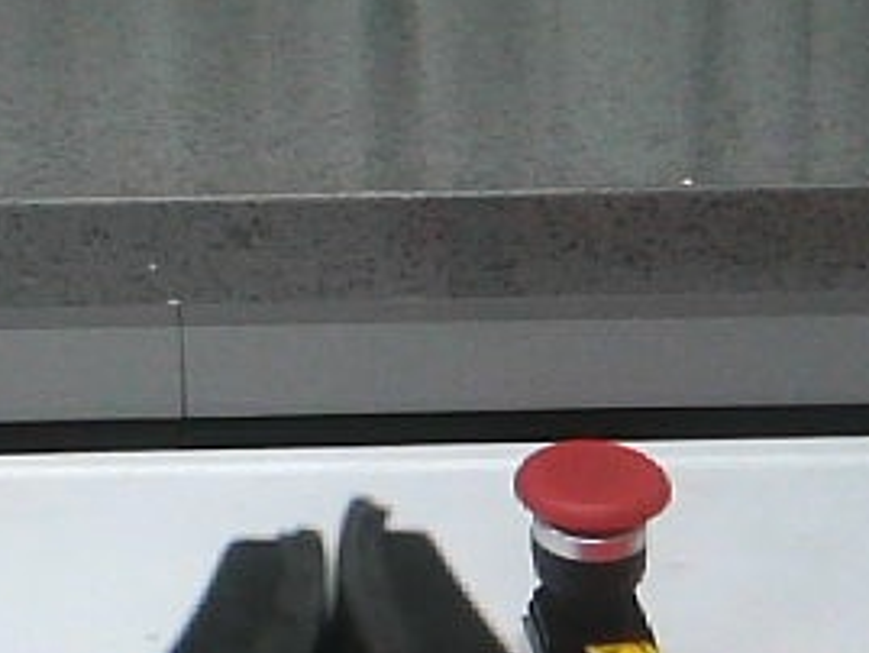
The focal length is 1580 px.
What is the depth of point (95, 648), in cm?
46.4
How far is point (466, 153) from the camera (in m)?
0.58
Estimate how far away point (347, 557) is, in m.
0.12
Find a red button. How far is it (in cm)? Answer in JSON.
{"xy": [586, 486], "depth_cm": 39.3}
